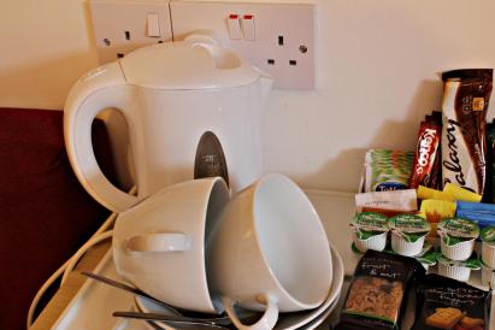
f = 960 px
### does the white teacup at (x=269, y=253) sit closer to the lens than the spot at pixel (x=116, y=10) does
A: Yes
B: No
A: Yes

### does the spot at pixel (x=296, y=247) sit closer to the lens than the spot at pixel (x=407, y=90) does
A: Yes
B: No
A: Yes

### Estimate how far from the lens the kettle lid is.
A: 816 mm
B: 531 mm
A: 816 mm

### How far away does the white electric kettle sit from the point where this was shot?
A: 1329 mm
B: 811 mm
B: 811 mm

### In this picture, how far from the camera is the spot at pixel (x=108, y=101)?
A: 189 mm
B: 91 mm
C: 819 mm
D: 393 mm
C: 819 mm

### How far is it from the spot at pixel (x=116, y=10) over to the white electric kettle at (x=170, y=117)?
A: 91 mm
B: 157 mm
C: 269 mm
B: 157 mm

### What is the true 3D distance from the white teacup at (x=269, y=253) to the kettle lid at (x=187, y=66)?
A: 176 mm
B: 45 mm
C: 23 mm
D: 89 mm
A: 176 mm

